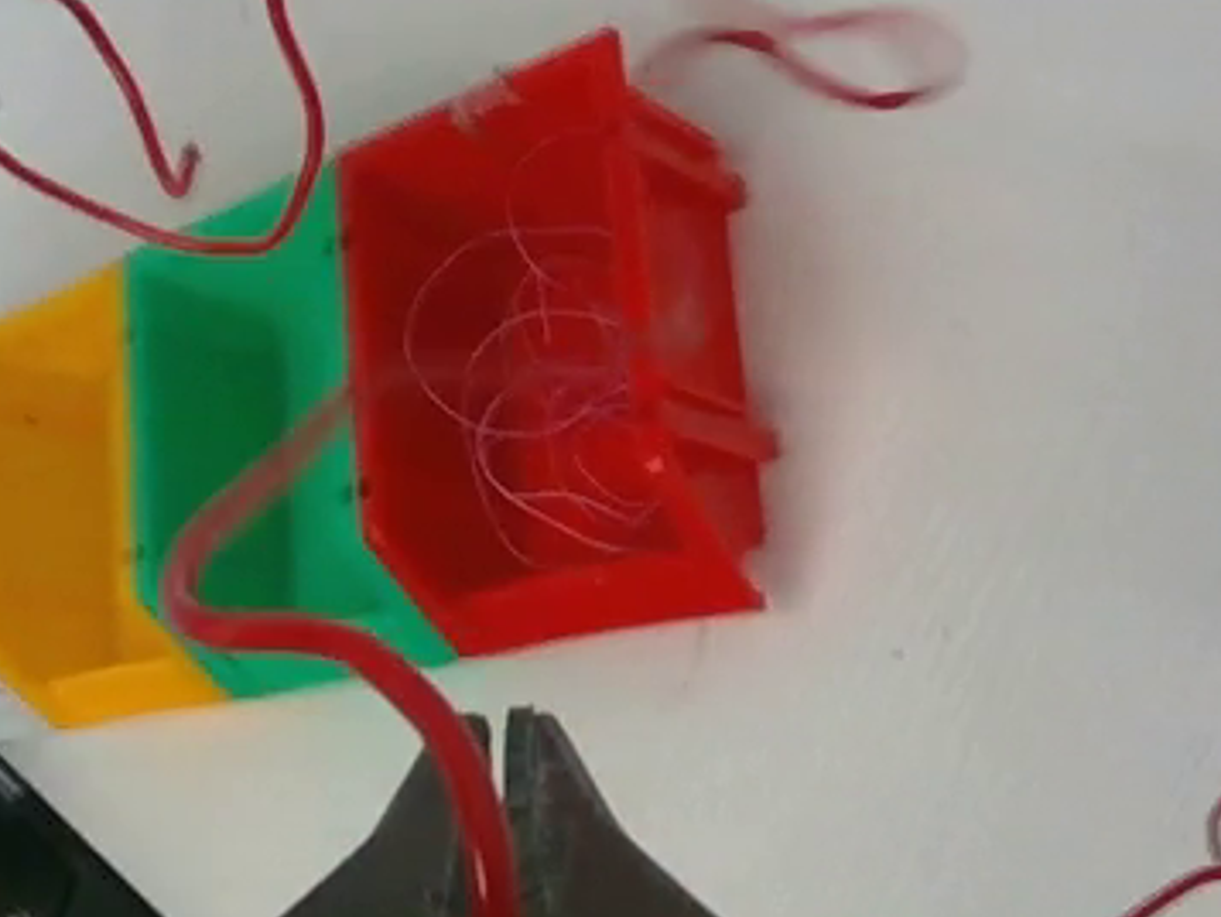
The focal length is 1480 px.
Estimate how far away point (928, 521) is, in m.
0.46
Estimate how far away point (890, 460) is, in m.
0.47
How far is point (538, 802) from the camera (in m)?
0.11
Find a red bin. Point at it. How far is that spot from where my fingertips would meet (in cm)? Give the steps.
Where the fingertips would meet: at (503, 741), depth ≈ 14.9 cm
Red bin: at (559, 429), depth ≈ 53.9 cm
Ahead = object depth - fingertip depth = 53.9 - 14.9 = 39.0 cm
Right of the fingertips ≈ 1.7 cm
Down from the fingertips ≈ -6.7 cm
Distance = √(ahead² + right² + down²) = √(39.0² + 1.7² + (-6.7)²) = 39.6 cm
